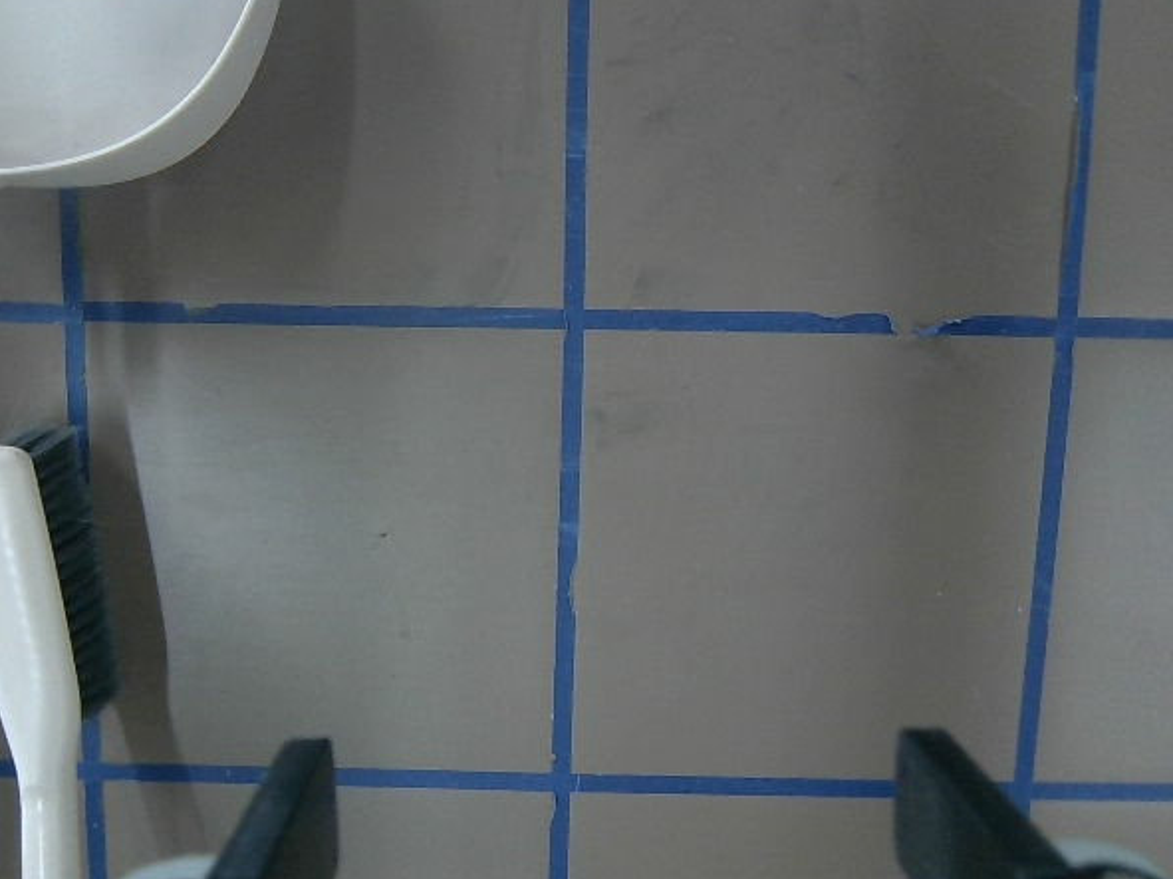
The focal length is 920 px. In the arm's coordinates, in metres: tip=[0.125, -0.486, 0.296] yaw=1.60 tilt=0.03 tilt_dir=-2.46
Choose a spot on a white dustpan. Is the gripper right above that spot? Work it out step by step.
White dustpan: at (68, 64)
Spot straight below the gripper: (581, 498)
Gap right in the picture ≈ -0.240 m
Gap up in the picture ≈ 0.213 m
Picture right, in the arm's axes = (cos(yaw), sin(yaw)) = (cos(1.60), sin(1.60)) = (-0.029, 1.000)
Picture up, in the arm's axes = (-sin(yaw), cos(yaw)) = (-1.000, -0.029)
Move = gap right × picture right + gap up × picture up = -0.240 × (-0.029, 1.000) + 0.213 × (-1.000, -0.029) = (-0.206, -0.246) m
New position = tip + move = (0.125, -0.486) + (-0.206, -0.246) = (-0.081, -0.732) m
Distance to move = √((-0.206)² + (-0.246)²) = 0.321 m
Lined up (within 0.02 m)? 0.321 ≥ 0.02, so no
